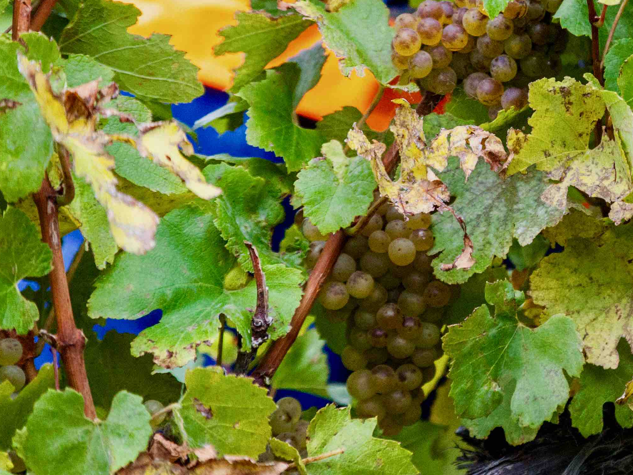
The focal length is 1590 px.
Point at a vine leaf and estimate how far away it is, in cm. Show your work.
Position in the image: (190, 289)
Endpoints: (90, 295), (301, 285)
Size in the image = √((301 − 90)² + (295 − 285)²) = 211 px
Actual size ≈ 11.0 cm
Distance from the camera = focal length × actual size ÷ size in the image = 1590 × 11.0 ÷ 211 = 82.9 cm
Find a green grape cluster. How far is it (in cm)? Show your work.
Position in the image: (387, 313)
Endpoints: (381, 208), (394, 434)
Size in the image = √((394 − 381)² + (434 − 208)²) = 226 px
Actual size ≈ 13.1 cm
Distance from the camera = focal length × actual size ÷ size in the image = 1590 × 13.1 ÷ 226 = 92.2 cm
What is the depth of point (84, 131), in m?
0.73
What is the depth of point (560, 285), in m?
0.85
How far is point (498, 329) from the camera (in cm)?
85.0
